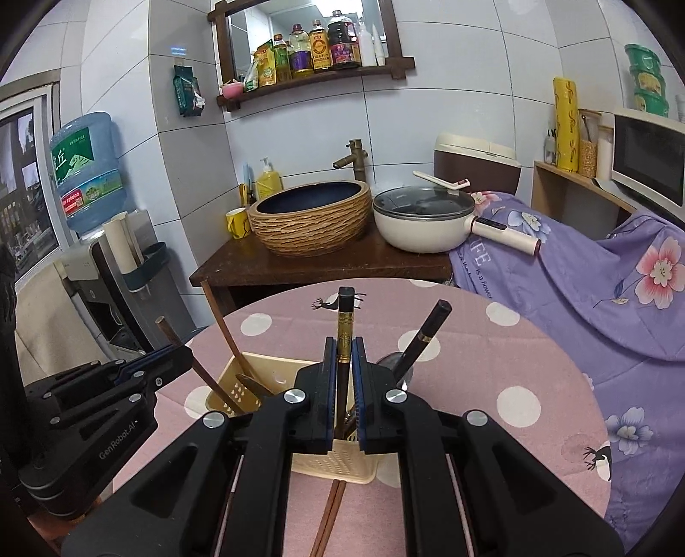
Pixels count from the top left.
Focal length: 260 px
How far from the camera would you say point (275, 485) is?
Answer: around 1.7 in
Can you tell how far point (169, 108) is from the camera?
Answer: around 23.4 in
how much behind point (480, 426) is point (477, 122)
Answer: around 28.6 in
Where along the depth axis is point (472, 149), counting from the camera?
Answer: around 26.3 in
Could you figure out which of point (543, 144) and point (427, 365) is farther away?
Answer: point (543, 144)
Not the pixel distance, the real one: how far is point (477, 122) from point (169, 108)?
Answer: around 43.6 in
